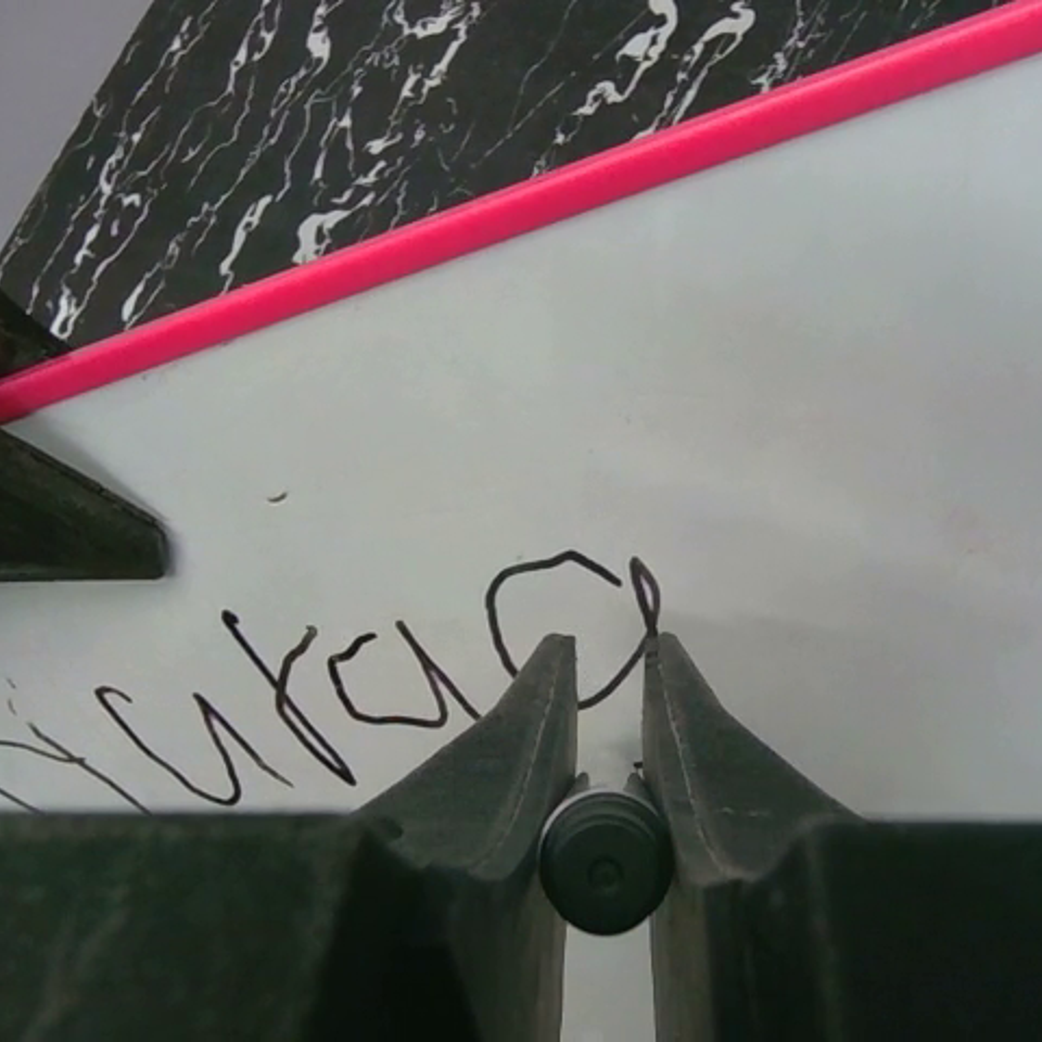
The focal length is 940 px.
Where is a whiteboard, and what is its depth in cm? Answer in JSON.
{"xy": [1004, 348], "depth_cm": 13.8}
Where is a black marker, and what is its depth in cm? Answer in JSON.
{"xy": [604, 858], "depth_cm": 9.6}
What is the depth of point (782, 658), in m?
0.173
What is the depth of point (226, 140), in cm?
56.1
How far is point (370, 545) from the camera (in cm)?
17.0
